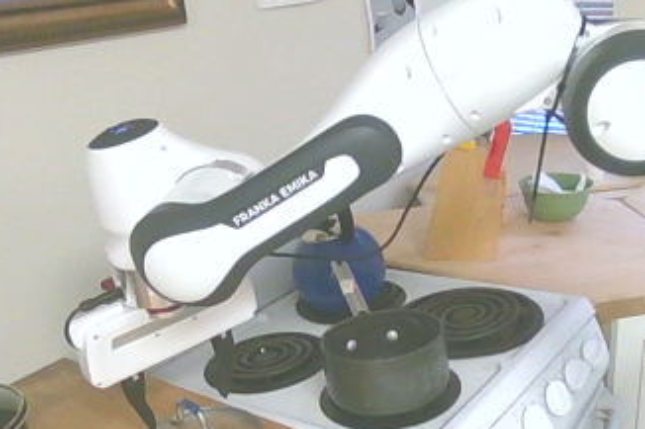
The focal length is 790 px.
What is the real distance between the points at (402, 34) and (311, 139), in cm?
11.5
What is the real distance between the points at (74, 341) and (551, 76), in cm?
52.3
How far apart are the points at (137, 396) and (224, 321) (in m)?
0.12
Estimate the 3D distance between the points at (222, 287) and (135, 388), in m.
0.25
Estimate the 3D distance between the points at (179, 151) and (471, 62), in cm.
29.3
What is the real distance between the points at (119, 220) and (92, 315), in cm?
11.2
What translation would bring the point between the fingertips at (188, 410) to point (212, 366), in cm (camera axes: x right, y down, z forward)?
2.9, -5.2, -0.5
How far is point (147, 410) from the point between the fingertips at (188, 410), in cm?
6.3
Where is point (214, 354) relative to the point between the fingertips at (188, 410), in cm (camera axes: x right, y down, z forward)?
3.5, -6.7, -2.1
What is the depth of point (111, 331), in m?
0.80
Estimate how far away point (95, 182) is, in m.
0.73
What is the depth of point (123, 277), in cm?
78.0
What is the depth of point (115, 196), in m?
0.73
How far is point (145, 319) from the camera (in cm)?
81.7
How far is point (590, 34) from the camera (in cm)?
60.4
